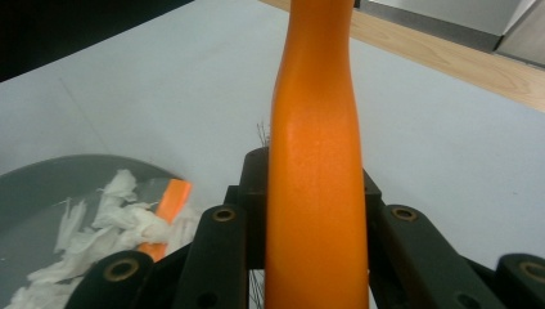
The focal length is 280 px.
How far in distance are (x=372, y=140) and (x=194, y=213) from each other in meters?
0.156

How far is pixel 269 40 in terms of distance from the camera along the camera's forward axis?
0.353 m

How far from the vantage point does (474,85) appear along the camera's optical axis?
0.892 feet

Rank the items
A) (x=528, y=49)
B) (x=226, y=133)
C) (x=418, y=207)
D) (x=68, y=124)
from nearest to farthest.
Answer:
(x=418, y=207) < (x=226, y=133) < (x=68, y=124) < (x=528, y=49)

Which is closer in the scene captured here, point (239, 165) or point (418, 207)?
point (418, 207)

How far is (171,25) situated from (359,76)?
0.279 meters

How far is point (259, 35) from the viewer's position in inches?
14.29

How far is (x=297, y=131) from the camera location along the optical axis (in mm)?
76

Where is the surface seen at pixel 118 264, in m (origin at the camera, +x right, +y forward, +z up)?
(-0.033, 0.059, -0.023)

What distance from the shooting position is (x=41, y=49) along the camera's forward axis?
0.377 m

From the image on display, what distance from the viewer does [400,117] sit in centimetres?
25.3

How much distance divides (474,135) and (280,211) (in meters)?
0.236

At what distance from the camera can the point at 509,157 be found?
8.54 inches

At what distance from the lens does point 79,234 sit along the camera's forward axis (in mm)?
203

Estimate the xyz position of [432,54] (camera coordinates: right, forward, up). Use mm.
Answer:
(197, 341, 122)

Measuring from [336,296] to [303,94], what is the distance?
0.170 ft

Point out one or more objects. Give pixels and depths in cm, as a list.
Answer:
- orange handle (315,168): 7.2 cm

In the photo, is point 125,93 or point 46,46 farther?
point 46,46
